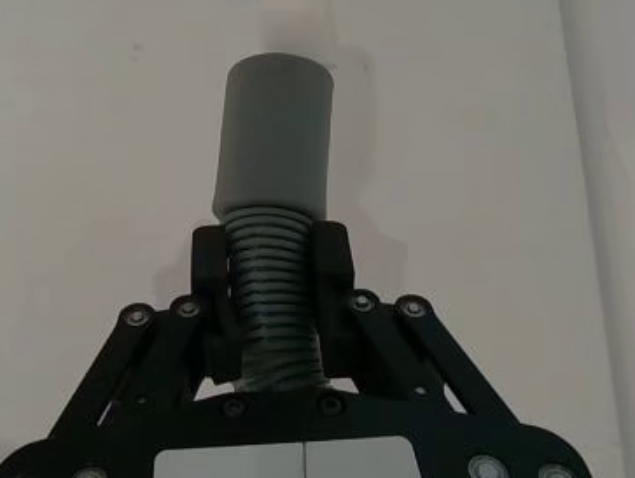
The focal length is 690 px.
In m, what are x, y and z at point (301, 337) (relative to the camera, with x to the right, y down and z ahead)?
(-0.004, 0.022, 0.156)

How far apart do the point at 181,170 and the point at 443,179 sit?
0.326ft

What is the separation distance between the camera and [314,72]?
0.553 ft

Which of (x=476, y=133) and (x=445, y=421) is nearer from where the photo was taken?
(x=445, y=421)

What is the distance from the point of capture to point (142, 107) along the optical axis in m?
0.225

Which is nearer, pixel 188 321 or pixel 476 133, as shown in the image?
pixel 188 321

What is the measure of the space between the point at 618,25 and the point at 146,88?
8.03 inches

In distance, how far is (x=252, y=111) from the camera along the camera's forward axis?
0.164 metres

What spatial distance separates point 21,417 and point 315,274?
0.342 feet

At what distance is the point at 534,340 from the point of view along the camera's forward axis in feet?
0.876

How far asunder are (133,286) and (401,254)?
3.76 inches

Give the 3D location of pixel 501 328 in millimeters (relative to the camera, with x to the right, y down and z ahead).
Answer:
(66, 32, 263)

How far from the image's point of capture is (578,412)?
0.269m

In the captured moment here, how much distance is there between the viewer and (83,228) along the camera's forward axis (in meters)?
0.213

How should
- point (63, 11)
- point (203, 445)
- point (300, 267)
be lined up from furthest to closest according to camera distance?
point (63, 11)
point (300, 267)
point (203, 445)

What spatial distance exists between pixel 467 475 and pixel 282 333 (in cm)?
5.5

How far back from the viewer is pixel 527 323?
10.52 inches

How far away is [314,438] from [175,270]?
116mm

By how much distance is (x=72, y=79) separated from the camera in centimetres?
21.8

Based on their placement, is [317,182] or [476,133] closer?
[317,182]

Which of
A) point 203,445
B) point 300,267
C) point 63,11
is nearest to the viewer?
point 203,445

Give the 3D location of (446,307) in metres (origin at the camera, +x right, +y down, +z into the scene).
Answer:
(0.046, 0.024, 0.256)

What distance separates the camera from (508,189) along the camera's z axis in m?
0.274
